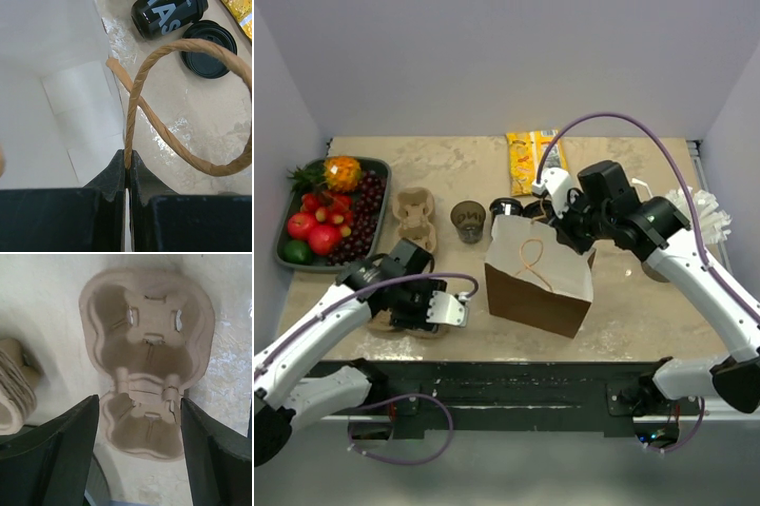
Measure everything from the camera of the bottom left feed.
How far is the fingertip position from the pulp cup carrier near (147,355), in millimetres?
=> 87 millimetres from the fingertips.
